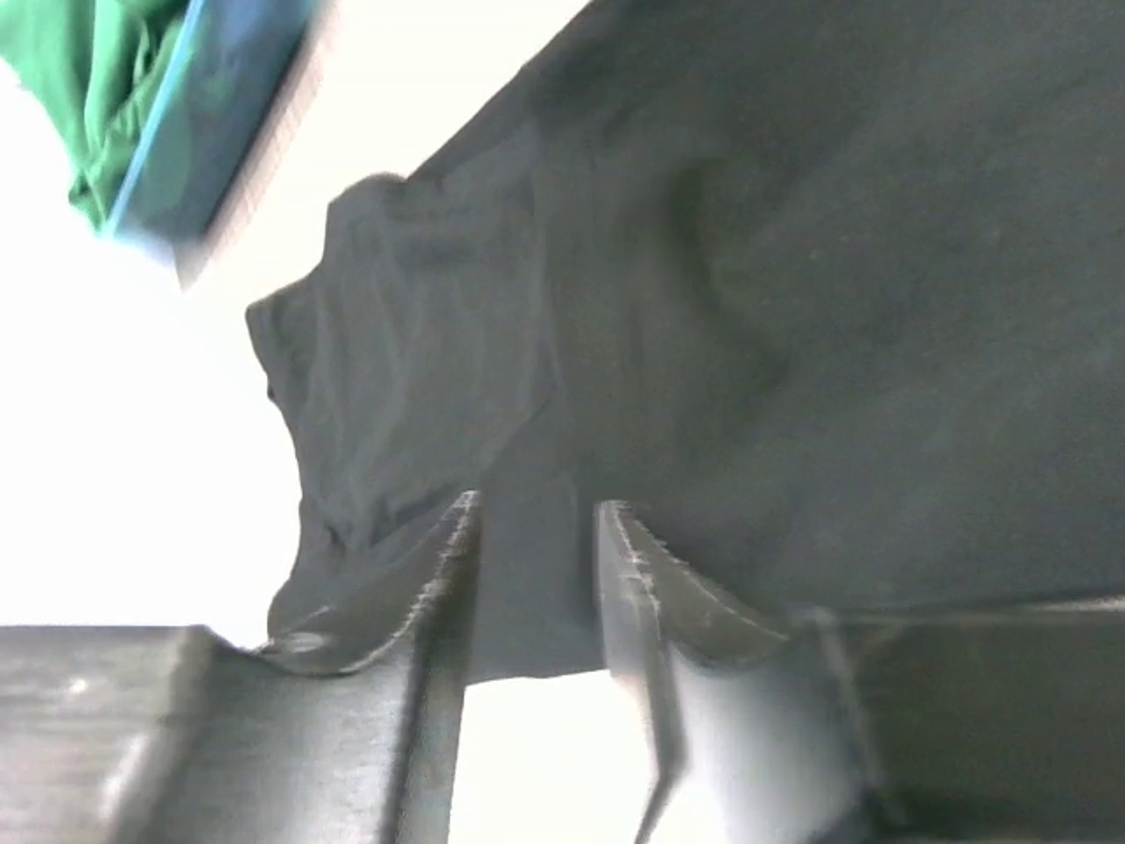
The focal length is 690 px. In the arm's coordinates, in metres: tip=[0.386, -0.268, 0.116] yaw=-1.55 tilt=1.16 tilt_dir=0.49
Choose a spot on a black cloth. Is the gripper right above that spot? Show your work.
Black cloth: pixel (763, 271)
Going straight down, the gripper lands at: (766, 500)
Error right in the picture ≈ 0.000 m
Error up in the picture ≈ 0.073 m
Picture right, in the arm's axes = (cos(yaw), sin(yaw)) = (cos(-1.55), sin(-1.55)) = (0.021, -1.000)
Picture up, in the arm's axes = (-sin(yaw), cos(yaw)) = (1.000, 0.021)
Move = error right × picture right + error up × picture up = 0.000 × (0.021, -1.000) + 0.073 × (1.000, 0.021) = (0.073, 0.002) m
New position = tip + move = (0.386, -0.268) + (0.073, 0.002) = (0.459, -0.266) m
Length of the move = √(0.073² + 0.002²) = 0.073 m
Lined up (within 0.02 m)? 0.073 ≥ 0.02, so no
